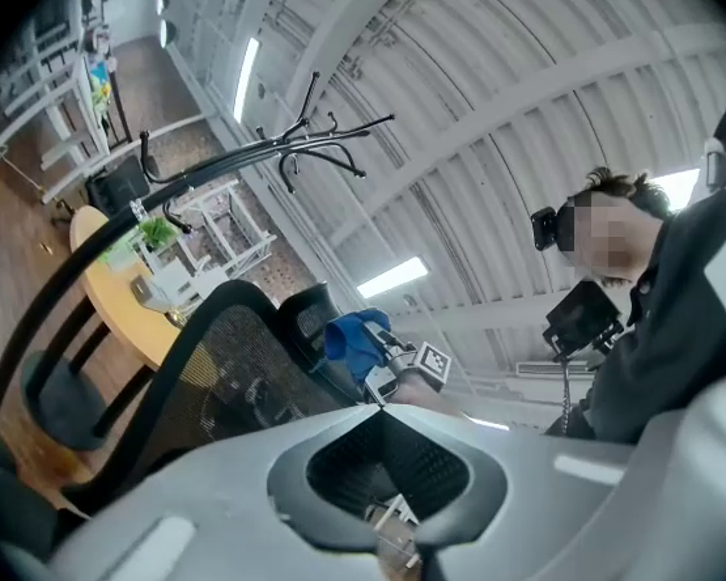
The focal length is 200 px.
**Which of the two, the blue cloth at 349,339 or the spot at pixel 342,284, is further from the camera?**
The spot at pixel 342,284

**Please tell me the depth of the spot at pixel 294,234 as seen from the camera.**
Approx. 3.08 m

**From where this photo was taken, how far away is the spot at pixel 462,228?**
Approx. 1.82 m

